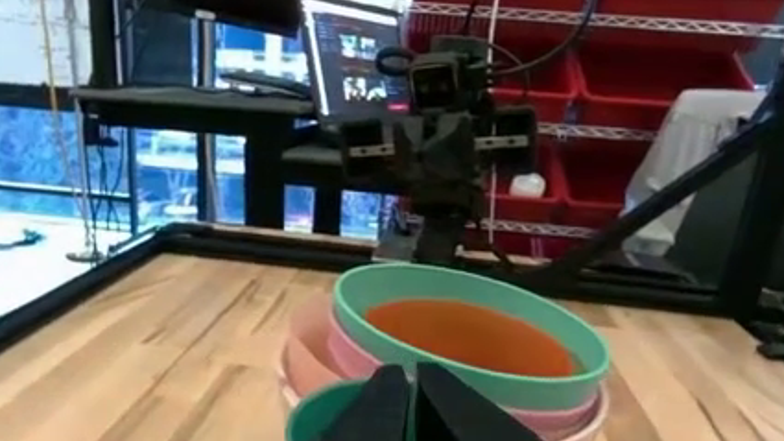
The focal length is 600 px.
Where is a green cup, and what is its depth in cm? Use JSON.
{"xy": [390, 281], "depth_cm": 37.8}
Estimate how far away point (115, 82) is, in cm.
120.6
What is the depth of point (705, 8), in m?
1.974
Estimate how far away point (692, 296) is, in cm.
75.8
